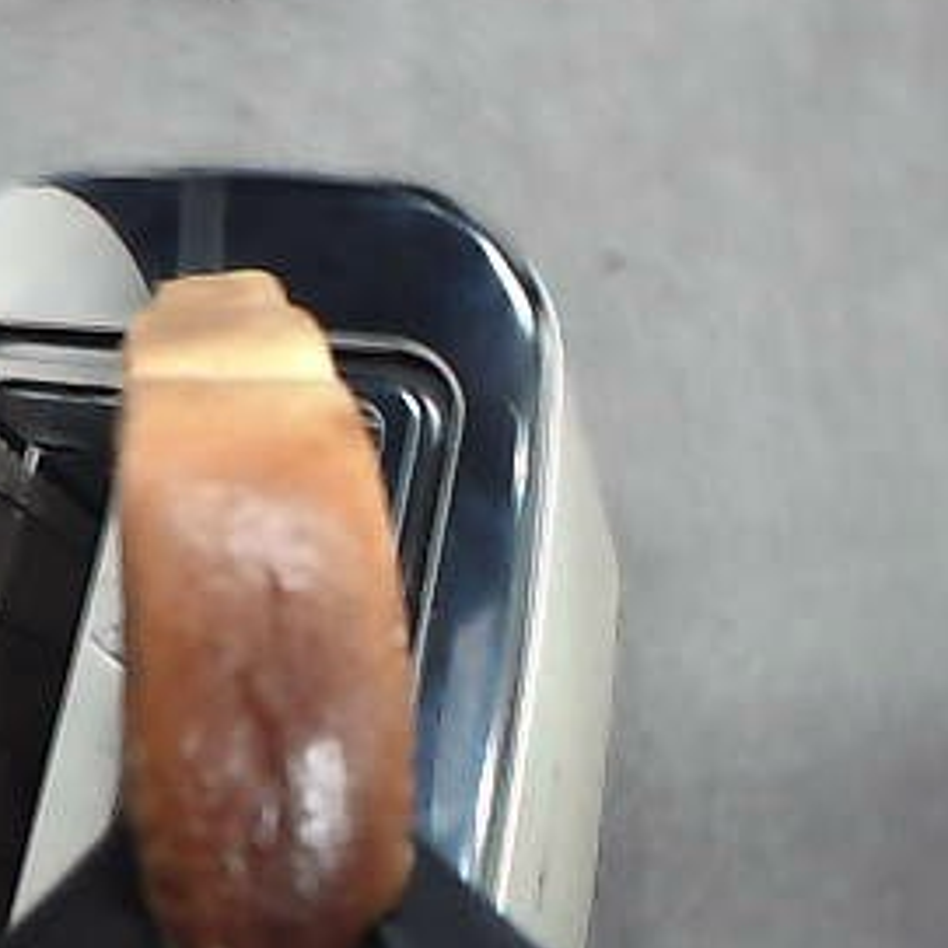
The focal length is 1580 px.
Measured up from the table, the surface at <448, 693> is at 7 in.
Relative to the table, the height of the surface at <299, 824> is 15 in.
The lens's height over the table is 18 in.
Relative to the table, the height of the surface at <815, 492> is 0 in.
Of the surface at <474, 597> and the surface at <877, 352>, the surface at <474, 597> is higher.
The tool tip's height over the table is 13 in.
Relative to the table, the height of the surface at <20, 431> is 6 in.
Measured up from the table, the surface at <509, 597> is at 7 in.
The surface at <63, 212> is 7 in above the table.
